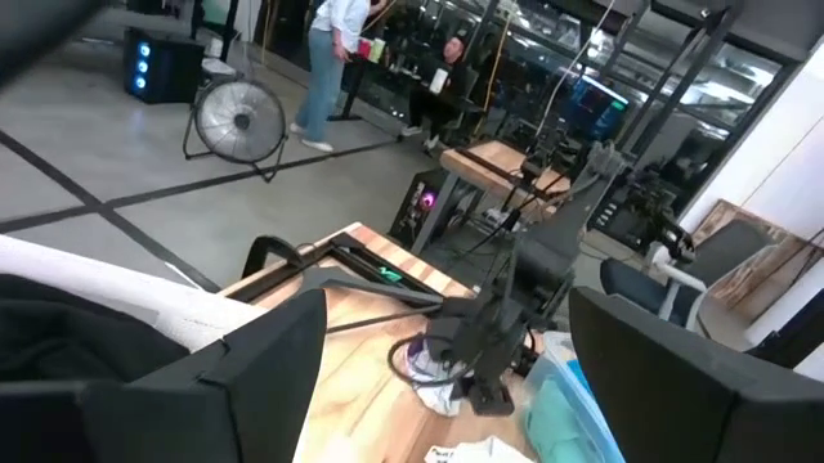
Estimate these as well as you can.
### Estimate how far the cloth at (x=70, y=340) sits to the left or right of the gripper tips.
22.8 centimetres to the left.

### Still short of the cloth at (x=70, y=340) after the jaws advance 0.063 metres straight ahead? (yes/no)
Yes.

